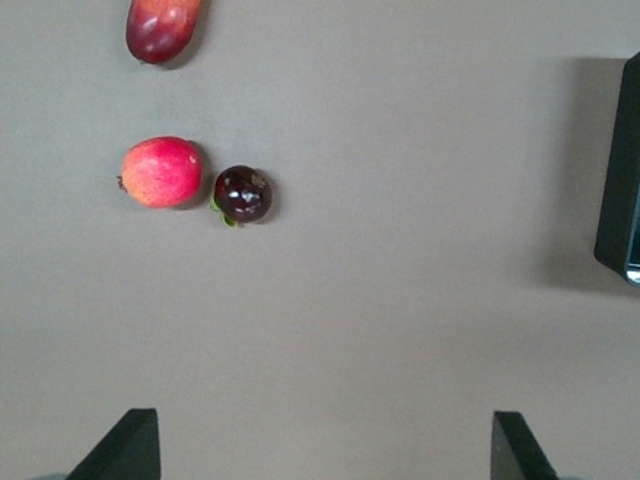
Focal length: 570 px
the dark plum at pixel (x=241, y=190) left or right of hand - left
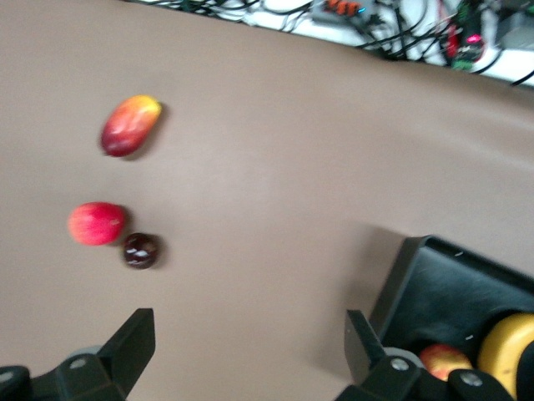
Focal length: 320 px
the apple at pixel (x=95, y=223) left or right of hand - left
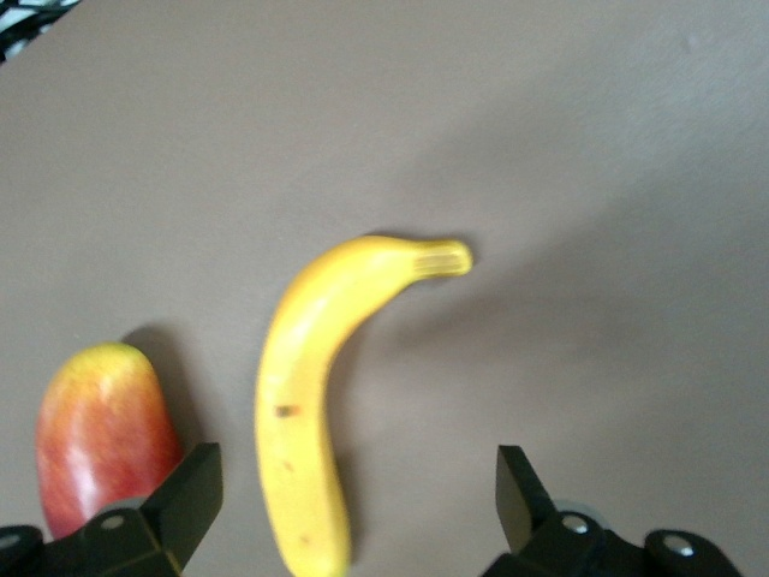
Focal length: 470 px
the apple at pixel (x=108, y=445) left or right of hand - left
